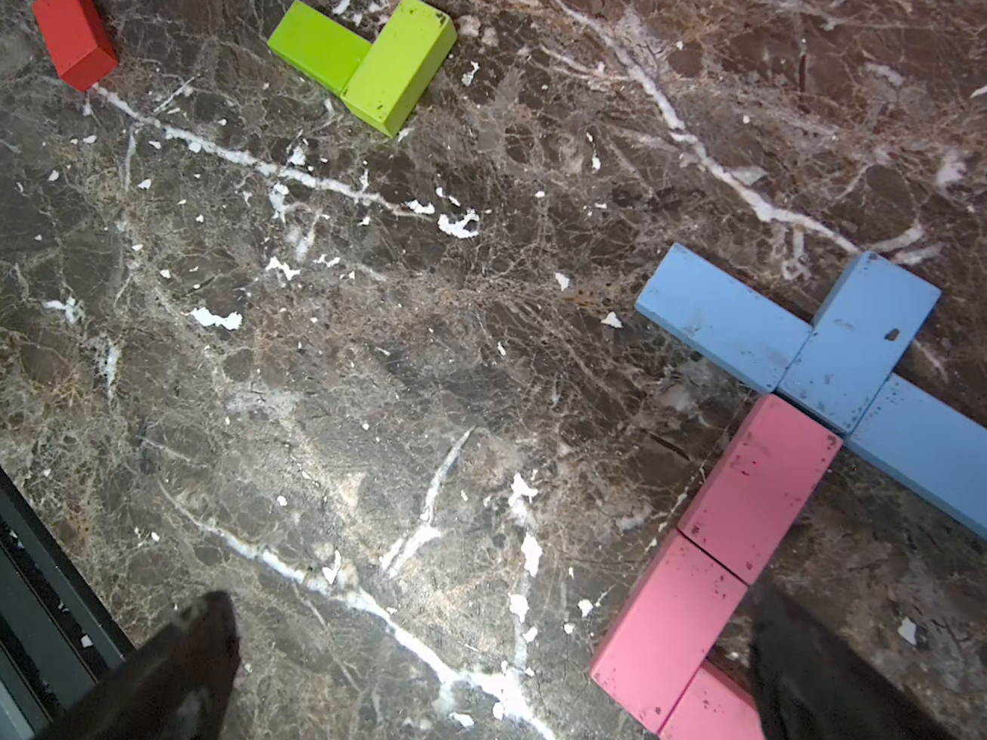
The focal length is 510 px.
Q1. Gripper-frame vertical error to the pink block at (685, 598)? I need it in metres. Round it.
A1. The TCP, moving up or down in the end effector's frame to center on the pink block at (685, 598), needs to go 0.08 m down.

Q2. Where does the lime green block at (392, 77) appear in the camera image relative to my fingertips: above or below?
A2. In the camera image, the lime green block at (392, 77) is above the fingertips.

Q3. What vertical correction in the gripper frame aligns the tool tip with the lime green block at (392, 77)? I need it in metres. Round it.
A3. For the arm to point straight at the lime green block at (392, 77), its up/down shift in the end effector's frame is 0.08 m up.

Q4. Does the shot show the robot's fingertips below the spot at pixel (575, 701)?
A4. No.

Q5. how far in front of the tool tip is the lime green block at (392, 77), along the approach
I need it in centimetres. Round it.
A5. In the pointing direction, the distance still to close between the jaws and the lime green block at (392, 77) is 21 cm.

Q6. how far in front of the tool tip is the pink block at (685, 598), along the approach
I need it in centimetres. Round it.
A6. In the pointing direction, the distance still to close between the jaws and the pink block at (685, 598) is 6 cm.

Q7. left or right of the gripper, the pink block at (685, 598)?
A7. Relative to my fingers, the pink block at (685, 598) is on my right.

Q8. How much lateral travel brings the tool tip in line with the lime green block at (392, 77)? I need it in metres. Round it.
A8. I need to move sideways to line up with the lime green block at (392, 77), and the move is 0.05 m left.

